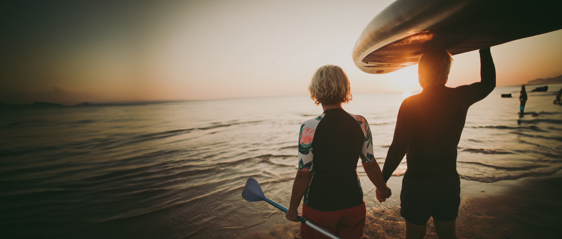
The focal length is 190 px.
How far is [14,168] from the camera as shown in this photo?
755cm

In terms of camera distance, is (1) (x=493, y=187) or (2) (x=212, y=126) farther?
(2) (x=212, y=126)

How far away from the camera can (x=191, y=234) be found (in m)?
3.38

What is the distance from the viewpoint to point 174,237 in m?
3.35

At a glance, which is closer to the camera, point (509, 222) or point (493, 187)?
point (509, 222)

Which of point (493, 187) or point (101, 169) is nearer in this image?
point (493, 187)

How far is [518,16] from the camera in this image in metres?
1.42

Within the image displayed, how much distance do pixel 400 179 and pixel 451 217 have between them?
143 inches

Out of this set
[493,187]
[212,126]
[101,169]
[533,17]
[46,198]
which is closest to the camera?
[533,17]

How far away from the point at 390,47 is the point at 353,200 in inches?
64.6

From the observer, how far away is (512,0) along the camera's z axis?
1.25 m

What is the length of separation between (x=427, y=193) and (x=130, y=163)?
372 inches

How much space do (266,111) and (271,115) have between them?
6.16m

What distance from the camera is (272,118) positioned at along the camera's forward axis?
19.4 m

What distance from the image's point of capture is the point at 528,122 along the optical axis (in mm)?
11016

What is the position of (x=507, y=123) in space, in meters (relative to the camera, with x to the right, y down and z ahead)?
(13.19, 0.25, 11.05)

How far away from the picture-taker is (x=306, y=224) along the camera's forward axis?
5.50 ft

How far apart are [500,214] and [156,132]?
1699 cm

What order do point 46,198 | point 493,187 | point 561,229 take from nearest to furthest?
point 561,229, point 493,187, point 46,198

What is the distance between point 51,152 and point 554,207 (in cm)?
1758

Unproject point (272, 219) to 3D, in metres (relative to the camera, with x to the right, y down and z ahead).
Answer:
(-0.16, 1.90, 3.58)

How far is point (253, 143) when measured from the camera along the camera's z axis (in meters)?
9.53

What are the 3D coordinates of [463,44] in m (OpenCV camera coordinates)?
(1.86, -0.77, 1.93)
